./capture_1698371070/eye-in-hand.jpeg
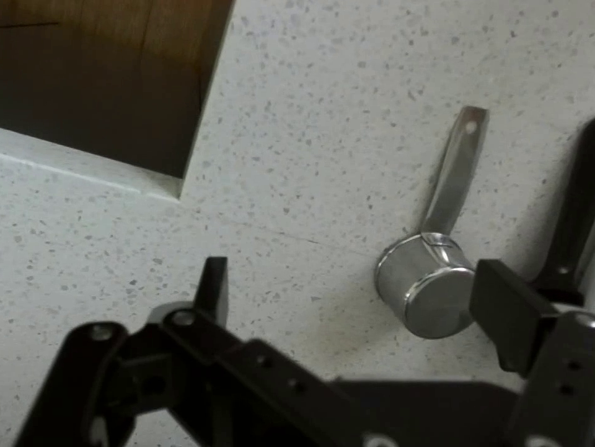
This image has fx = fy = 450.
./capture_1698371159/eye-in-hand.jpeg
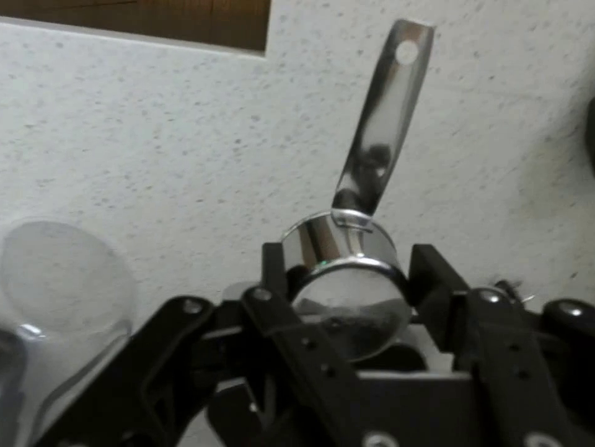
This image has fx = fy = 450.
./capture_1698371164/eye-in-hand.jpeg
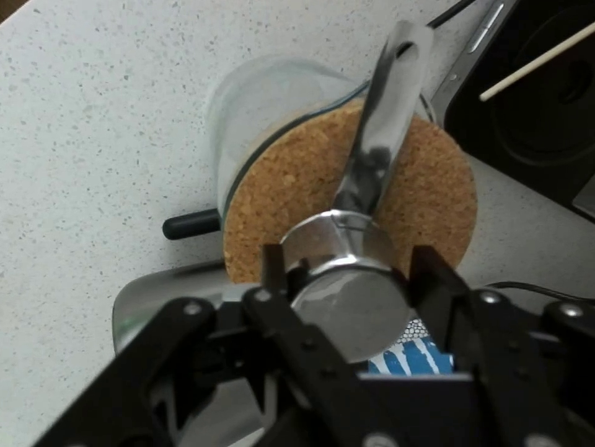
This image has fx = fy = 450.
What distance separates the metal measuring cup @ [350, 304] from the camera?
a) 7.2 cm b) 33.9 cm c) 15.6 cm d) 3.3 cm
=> c) 15.6 cm
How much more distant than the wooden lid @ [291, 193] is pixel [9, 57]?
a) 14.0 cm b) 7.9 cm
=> a) 14.0 cm
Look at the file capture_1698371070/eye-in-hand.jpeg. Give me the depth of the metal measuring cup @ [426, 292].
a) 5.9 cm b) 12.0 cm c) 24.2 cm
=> c) 24.2 cm
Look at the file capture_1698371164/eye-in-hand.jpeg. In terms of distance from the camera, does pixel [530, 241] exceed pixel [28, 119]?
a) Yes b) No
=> a) Yes
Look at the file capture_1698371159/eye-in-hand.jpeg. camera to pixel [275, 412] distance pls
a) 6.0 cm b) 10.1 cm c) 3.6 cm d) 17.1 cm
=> b) 10.1 cm
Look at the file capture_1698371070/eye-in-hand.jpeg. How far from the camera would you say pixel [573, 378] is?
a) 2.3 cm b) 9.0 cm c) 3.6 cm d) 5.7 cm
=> b) 9.0 cm
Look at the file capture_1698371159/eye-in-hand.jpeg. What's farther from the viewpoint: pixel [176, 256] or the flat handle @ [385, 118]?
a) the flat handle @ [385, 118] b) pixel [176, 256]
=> b) pixel [176, 256]
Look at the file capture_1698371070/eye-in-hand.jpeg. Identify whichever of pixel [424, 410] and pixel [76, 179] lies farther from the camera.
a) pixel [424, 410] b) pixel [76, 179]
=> b) pixel [76, 179]
